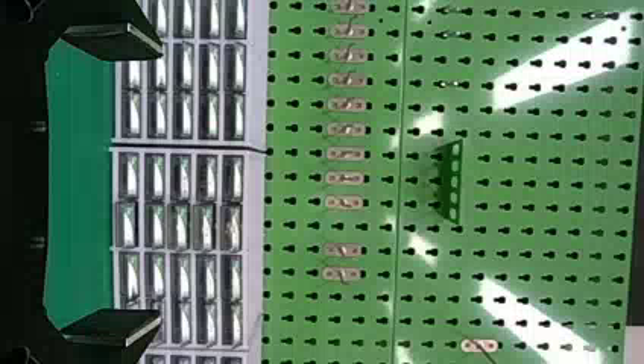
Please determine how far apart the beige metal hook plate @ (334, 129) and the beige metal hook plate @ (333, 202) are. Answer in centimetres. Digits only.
14.9

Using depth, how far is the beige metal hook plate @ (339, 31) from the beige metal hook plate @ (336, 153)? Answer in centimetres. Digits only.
24.9

